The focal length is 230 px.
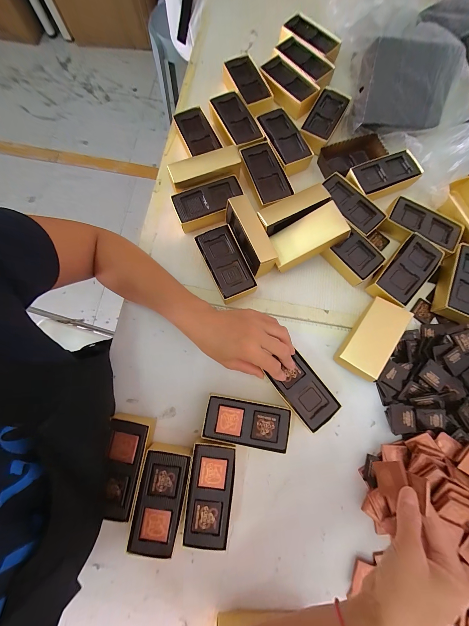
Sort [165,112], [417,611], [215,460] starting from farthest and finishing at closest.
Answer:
[165,112]
[215,460]
[417,611]

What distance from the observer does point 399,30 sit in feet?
1.398

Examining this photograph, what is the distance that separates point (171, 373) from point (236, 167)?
344 mm

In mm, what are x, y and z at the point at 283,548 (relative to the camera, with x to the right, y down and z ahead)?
(66, 314, 312)

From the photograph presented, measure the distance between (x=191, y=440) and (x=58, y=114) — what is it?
91.34 inches

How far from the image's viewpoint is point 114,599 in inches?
11.64

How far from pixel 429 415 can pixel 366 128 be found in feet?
1.603

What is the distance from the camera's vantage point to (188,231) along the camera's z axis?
39.9 centimetres

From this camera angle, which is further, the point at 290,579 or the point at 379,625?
the point at 290,579

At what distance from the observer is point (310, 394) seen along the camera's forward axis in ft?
1.064

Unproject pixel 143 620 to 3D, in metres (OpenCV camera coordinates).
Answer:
(-0.115, 0.385, 0.293)

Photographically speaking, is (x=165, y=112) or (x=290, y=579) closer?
(x=290, y=579)

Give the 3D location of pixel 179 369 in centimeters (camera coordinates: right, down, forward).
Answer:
(-8.4, 8.6, 35.6)

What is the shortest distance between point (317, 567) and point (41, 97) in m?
2.791

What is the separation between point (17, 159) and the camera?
1.475 meters

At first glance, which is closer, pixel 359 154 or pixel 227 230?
pixel 227 230

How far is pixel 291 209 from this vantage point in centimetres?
35.0

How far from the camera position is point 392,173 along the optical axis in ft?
1.336

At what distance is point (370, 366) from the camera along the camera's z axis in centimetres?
31.8

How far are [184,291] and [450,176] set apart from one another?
1.448 feet

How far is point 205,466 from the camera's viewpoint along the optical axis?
0.981ft

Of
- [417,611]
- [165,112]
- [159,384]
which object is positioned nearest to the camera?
[417,611]

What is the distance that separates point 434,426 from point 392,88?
53.6 cm
